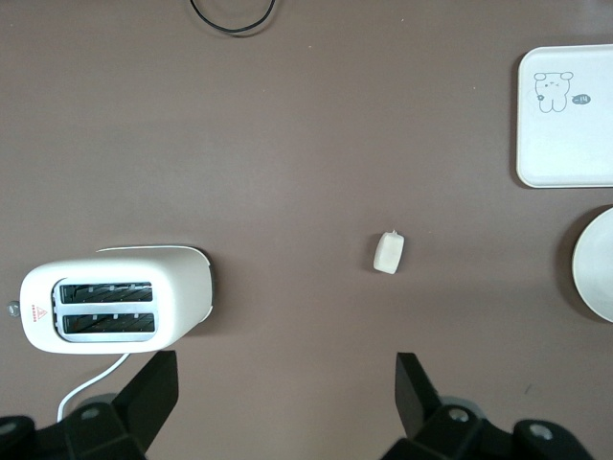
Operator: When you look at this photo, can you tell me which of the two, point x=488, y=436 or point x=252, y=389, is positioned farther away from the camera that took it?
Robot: point x=252, y=389
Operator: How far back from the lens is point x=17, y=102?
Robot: 645 mm
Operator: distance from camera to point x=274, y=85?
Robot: 619 mm
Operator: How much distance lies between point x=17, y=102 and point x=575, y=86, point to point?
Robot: 936 mm
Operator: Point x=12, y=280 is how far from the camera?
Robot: 666 mm
